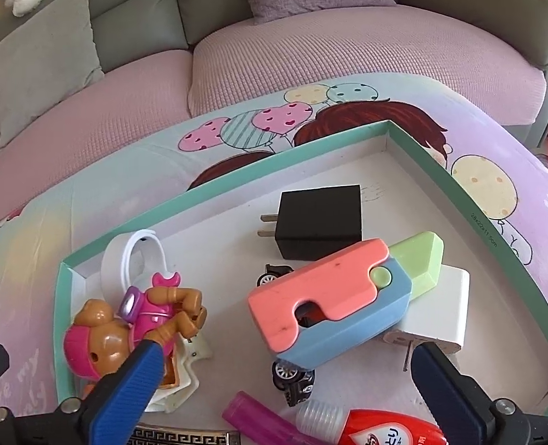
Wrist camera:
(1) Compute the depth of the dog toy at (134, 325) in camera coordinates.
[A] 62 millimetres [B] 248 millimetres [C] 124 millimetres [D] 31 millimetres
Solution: C
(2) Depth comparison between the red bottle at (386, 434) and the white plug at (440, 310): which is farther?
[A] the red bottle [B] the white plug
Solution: B
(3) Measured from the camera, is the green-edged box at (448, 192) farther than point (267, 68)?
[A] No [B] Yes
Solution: A
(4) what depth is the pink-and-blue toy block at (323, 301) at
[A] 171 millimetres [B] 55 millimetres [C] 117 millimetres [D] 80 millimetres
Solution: C
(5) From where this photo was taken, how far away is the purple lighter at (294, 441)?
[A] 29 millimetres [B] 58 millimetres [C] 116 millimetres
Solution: C
